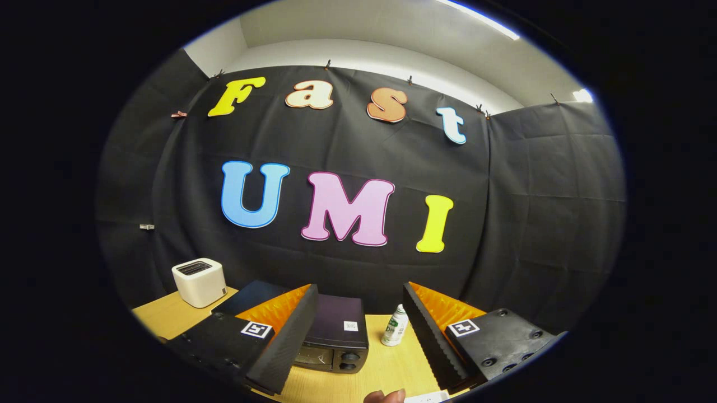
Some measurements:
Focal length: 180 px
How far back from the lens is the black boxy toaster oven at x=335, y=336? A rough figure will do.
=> 281 millimetres
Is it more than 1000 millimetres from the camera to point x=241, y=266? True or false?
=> False
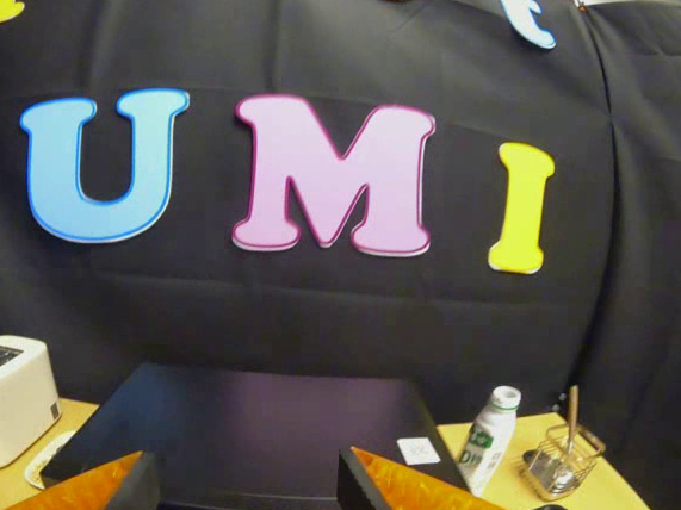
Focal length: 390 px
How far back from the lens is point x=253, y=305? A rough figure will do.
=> 691 millimetres
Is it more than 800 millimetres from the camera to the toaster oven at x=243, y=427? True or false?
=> False
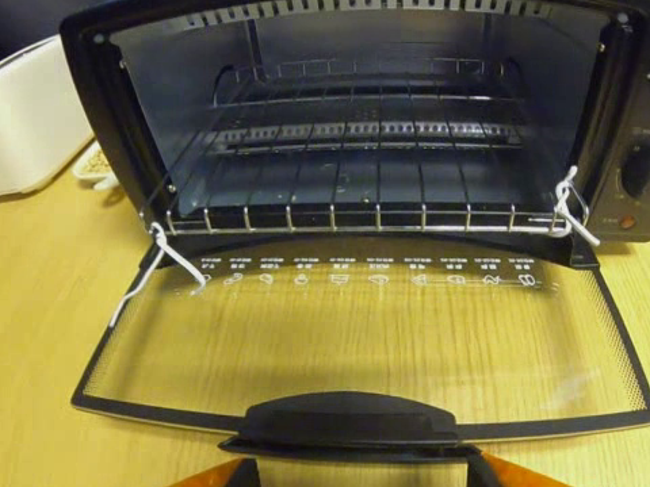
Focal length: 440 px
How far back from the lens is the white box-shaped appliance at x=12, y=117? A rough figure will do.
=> 344 millimetres
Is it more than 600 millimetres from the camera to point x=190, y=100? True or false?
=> False
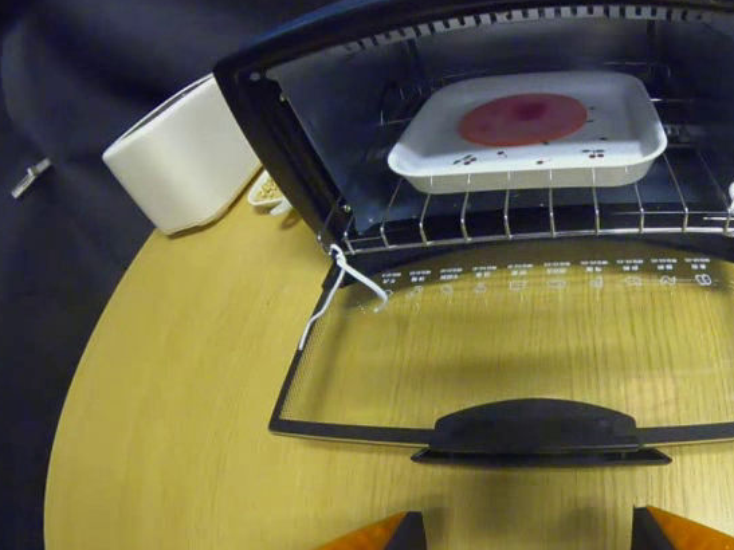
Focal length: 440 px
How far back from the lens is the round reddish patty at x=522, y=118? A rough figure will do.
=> 249 millimetres
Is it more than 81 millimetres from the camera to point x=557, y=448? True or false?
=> True
